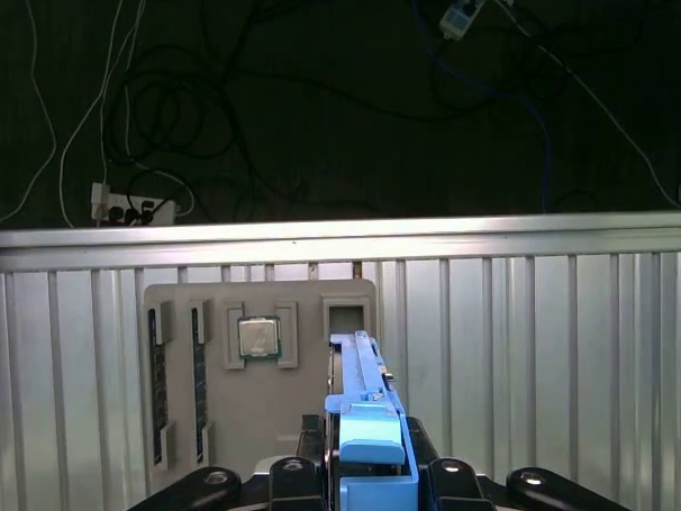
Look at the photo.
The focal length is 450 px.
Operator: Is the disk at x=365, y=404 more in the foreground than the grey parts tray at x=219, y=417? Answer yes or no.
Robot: Yes.
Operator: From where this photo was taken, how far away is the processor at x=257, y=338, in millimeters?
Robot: 382 millimeters.
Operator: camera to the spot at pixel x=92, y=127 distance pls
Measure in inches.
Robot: 47.7 inches.
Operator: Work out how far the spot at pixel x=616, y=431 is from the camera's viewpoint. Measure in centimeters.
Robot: 41.0 centimeters.
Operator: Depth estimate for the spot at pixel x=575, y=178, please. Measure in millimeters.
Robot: 1252 millimeters.
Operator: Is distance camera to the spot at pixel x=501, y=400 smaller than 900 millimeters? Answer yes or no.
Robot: Yes.
